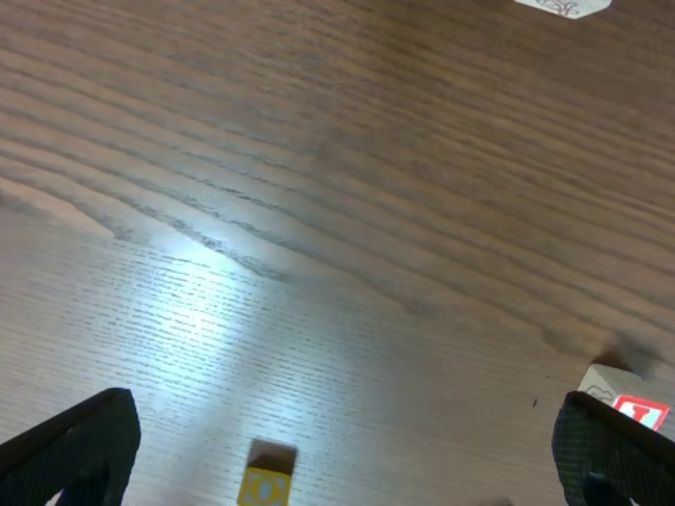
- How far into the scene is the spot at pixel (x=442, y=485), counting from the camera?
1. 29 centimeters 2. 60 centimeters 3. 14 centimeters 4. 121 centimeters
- 1
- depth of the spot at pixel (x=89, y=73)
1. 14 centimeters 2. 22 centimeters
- 2
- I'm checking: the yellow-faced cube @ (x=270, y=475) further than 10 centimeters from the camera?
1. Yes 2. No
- 1
